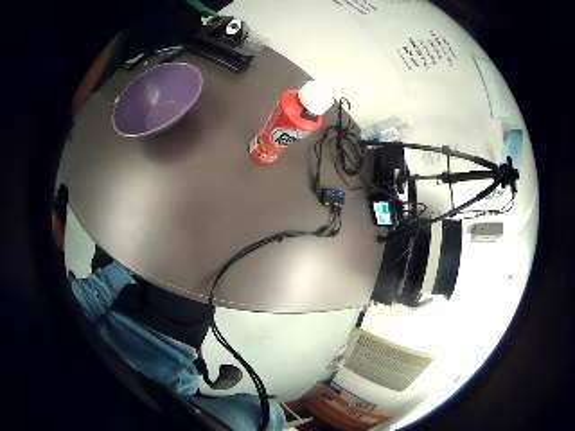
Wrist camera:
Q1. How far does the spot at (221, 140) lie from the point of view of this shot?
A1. 0.235 m

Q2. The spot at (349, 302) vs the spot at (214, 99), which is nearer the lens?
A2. The spot at (214, 99)

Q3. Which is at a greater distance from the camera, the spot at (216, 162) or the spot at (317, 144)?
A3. The spot at (317, 144)

